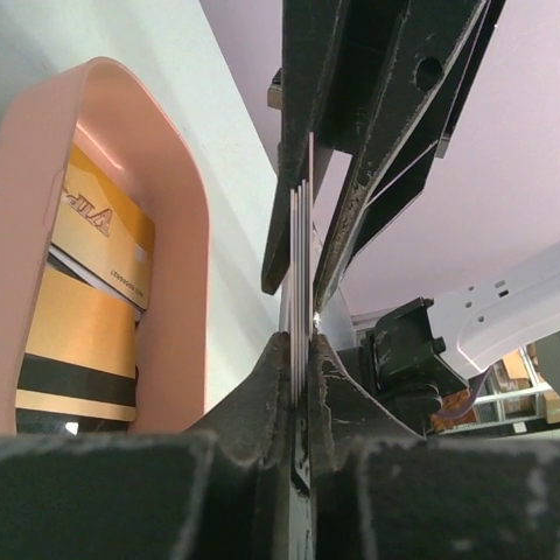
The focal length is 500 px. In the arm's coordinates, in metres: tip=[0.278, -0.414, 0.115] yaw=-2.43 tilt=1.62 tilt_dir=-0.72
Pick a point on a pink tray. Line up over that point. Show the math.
Pink tray: at (109, 99)
Where the gripper would land: (40, 405)
Error right in the picture ≈ -0.050 m, after correcting for the viewing angle (in raw pixels, the point is right of the landing spot)
Error up in the picture ≈ 0.125 m
Picture right, in the arm's axes = (cos(yaw), sin(yaw)) = (cos(-2.43), sin(-2.43)) = (-0.757, -0.653)
Picture up, in the arm's axes = (-sin(yaw), cos(yaw)) = (0.653, -0.757)
Move = error right × picture right + error up × picture up = -0.050 × (-0.757, -0.653) + 0.125 × (0.653, -0.757) = (0.119, -0.062) m
Target = tip + move = (0.278, -0.414) + (0.119, -0.062) = (0.397, -0.476) m
Length of the move = √(0.119² + (-0.062)²) = 0.134 m
Already lined up (within 0.02 m)? 0.134 ≥ 0.02, so no
